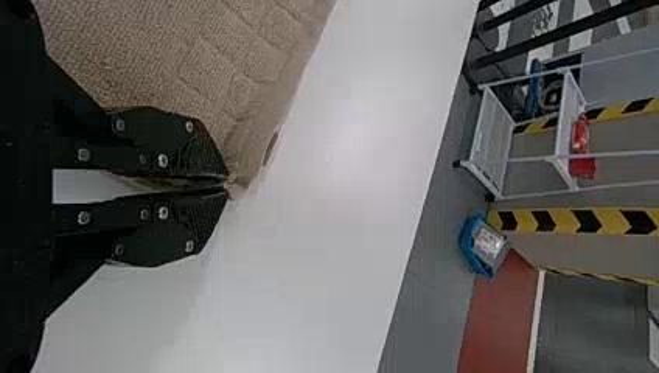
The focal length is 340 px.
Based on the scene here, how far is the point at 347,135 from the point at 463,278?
68.81 inches

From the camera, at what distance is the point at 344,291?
0.248 meters

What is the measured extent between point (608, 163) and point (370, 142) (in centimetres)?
191.0

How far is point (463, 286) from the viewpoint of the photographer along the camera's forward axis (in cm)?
177.6

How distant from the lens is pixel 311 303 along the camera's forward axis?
0.230m

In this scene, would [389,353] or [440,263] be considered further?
[440,263]

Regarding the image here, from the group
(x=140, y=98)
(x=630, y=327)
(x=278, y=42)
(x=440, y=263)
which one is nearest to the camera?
(x=140, y=98)

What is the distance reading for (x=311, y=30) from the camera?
237 millimetres

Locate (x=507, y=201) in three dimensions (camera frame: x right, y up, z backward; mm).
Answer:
(1002, -94, -1948)

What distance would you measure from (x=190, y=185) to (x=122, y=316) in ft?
0.243

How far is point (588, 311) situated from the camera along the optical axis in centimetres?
297.1

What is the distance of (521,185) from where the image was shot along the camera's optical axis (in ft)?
6.305

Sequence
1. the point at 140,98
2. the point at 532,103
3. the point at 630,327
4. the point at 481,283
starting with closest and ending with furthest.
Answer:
the point at 140,98, the point at 481,283, the point at 532,103, the point at 630,327

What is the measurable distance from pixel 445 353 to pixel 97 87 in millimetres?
1806

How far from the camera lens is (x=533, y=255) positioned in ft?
7.170

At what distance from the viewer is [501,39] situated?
7.351ft

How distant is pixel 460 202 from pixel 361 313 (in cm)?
171.5

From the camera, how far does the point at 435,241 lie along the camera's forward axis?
5.391ft

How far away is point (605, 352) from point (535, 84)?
2724 mm

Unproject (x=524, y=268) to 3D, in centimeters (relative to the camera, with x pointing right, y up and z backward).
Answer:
(128.5, -56.2, -226.8)

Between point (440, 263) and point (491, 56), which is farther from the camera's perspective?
point (491, 56)

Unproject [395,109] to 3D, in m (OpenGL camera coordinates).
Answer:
(0.054, 0.067, -0.301)

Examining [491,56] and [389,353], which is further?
[491,56]
